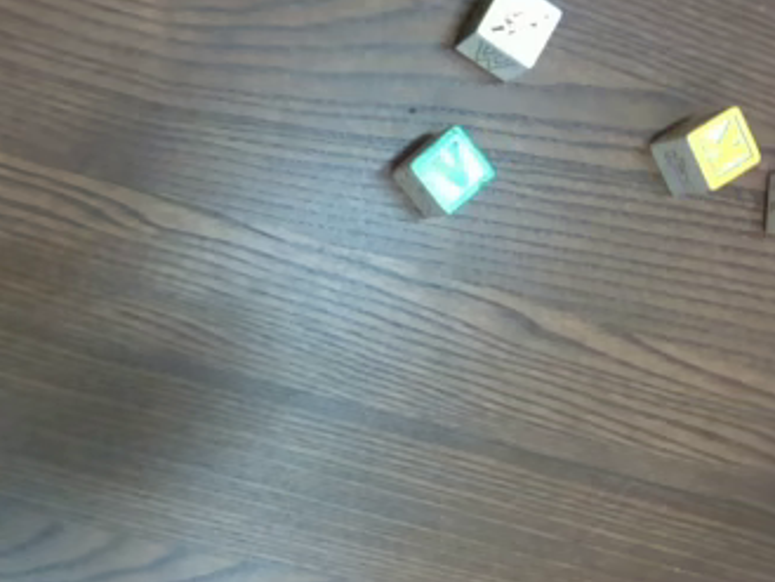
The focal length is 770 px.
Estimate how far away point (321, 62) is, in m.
0.357
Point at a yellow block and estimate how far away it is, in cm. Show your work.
Pixel: (721, 140)
Edges: (710, 118), (738, 175)
Span in the image = √((738 - 710)² + (175 - 118)²) = 64 px
Physical span ≈ 3.1 cm
Distance = focal length · physical span / span in the image = 770 · 3.1 / 64 = 37.3 cm
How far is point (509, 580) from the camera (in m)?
0.407
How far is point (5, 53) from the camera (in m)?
0.336
